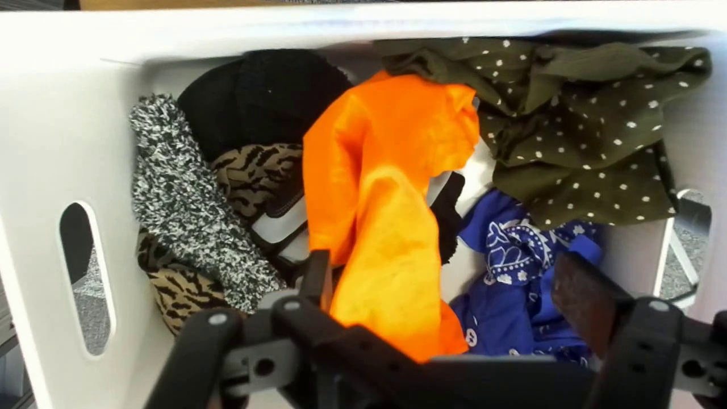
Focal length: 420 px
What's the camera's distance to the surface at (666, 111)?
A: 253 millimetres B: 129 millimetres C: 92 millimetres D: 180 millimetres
A
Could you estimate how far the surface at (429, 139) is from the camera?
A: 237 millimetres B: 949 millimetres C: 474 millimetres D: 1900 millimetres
A
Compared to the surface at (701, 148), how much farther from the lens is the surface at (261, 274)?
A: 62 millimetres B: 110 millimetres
A
